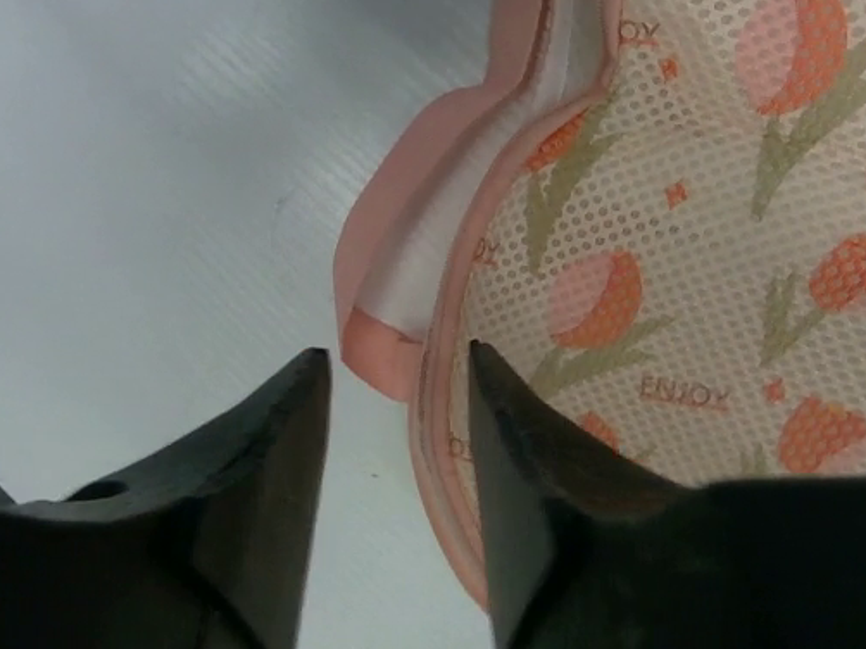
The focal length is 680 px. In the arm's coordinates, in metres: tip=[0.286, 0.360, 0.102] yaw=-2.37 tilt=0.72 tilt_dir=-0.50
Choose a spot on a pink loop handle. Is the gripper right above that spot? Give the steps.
Pink loop handle: at (382, 356)
Where the gripper would land: (452, 300)
Error right in the picture ≈ -0.027 m
Error up in the picture ≈ -0.024 m
Picture right, in the arm's axes = (cos(yaw), sin(yaw)) = (cos(-2.37), sin(-2.37)) = (-0.717, -0.697)
Picture up, in the arm's axes = (-sin(yaw), cos(yaw)) = (0.697, -0.717)
Move = error right × picture right + error up × picture up = -0.027 × (-0.717, -0.697) + (-0.024) × (0.697, -0.717) = (0.003, 0.036) m
New position = tip + move = (0.286, 0.360) + (0.003, 0.036) = (0.289, 0.396) m
Length of the move = √(0.003² + 0.036²) = 0.036 m
Lined up (within 0.02 m)? 0.036 ≥ 0.02, so no
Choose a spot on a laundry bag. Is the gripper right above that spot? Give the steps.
Laundry bag: at (692, 201)
Where the gripper would land: (452, 300)
Error right in the picture ≈ 0.064 m
Error up in the picture ≈ 0.031 m
Picture right, in the arm's axes = (cos(yaw), sin(yaw)) = (cos(-2.37), sin(-2.37)) = (-0.717, -0.697)
Picture up, in the arm's axes = (-sin(yaw), cos(yaw)) = (0.697, -0.717)
Move = error right × picture right + error up × picture up = 0.064 × (-0.717, -0.697) + 0.031 × (0.697, -0.717) = (-0.024, -0.067) m
New position = tip + move = (0.286, 0.360) + (-0.024, -0.067) = (0.262, 0.293) m
Length of the move = √((-0.024)² + (-0.067)²) = 0.071 m
Lined up (within 0.02 m)? 0.071 ≥ 0.02, so no
